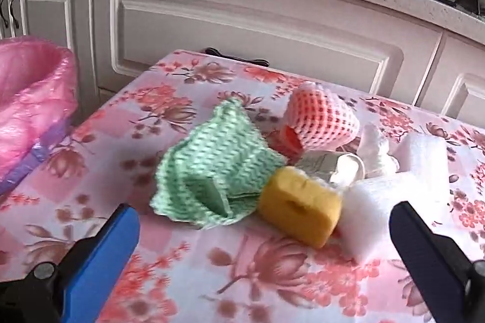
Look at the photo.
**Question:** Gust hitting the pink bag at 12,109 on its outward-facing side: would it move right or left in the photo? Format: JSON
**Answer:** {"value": "right"}

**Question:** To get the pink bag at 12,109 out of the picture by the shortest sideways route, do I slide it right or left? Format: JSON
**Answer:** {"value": "left"}

